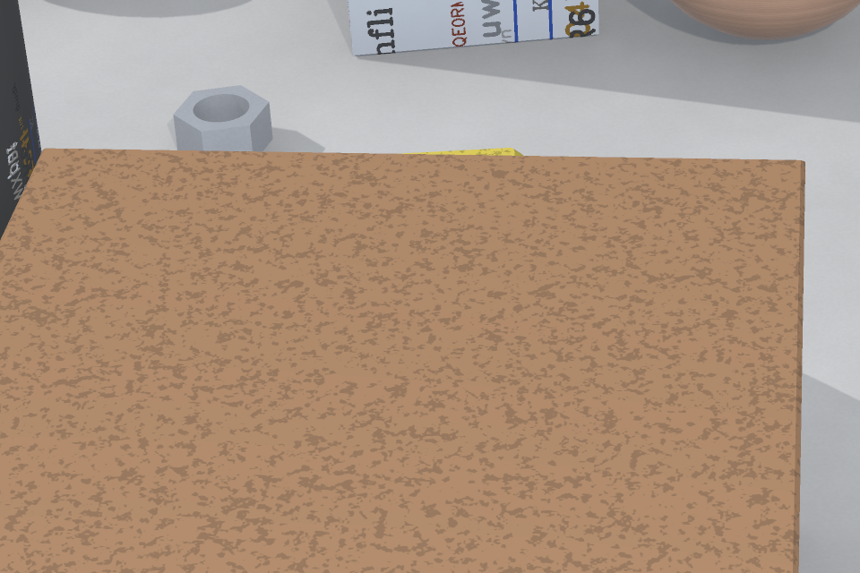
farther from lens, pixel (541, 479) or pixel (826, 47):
Pixel (826, 47)
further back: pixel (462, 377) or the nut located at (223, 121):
The nut located at (223, 121)
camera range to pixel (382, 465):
391 mm
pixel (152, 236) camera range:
446 mm
